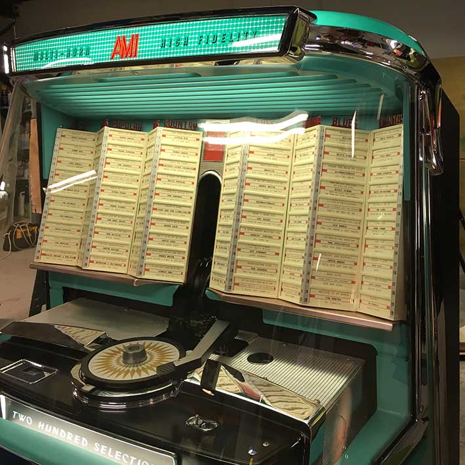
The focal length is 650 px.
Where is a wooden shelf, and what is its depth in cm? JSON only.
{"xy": [307, 310], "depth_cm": 120.6}
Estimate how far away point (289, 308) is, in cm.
120.9
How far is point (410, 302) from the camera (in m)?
1.208
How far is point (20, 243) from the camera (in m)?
1.494
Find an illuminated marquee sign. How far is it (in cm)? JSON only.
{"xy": [155, 42], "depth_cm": 116.6}
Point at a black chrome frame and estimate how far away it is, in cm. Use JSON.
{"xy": [284, 46], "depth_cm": 107.7}
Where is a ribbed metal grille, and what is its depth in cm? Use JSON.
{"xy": [300, 369], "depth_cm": 118.2}
